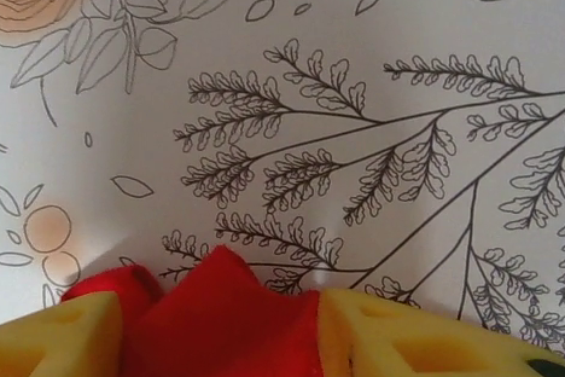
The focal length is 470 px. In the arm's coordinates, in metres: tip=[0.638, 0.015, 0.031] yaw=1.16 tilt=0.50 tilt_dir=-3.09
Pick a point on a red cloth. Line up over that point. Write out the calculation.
Red cloth: at (223, 349)
Spot straight below the gripper: (220, 311)
Error right in the picture ~ 0.001 m
Error up in the picture ~ -0.006 m
Picture right, in the arm's axes = (cos(yaw), sin(yaw)) = (cos(1.16), sin(1.16)) = (0.399, 0.917)
Picture up, in the arm's axes = (-sin(yaw), cos(yaw)) = (-0.917, 0.399)
Move = error right * picture right + error up * picture up = 0.001 * (0.399, 0.917) + (-0.006) * (-0.917, 0.399) = (0.006, -0.001) m
Target = tip + move = (0.638, 0.015) + (0.006, -0.001) = (0.644, 0.014) m
Distance to move = sqrt(0.006**2 + (-0.001)**2) = 0.006 m
Lined up before moving (within 0.02 m)? 0.006 < 0.02, so yes
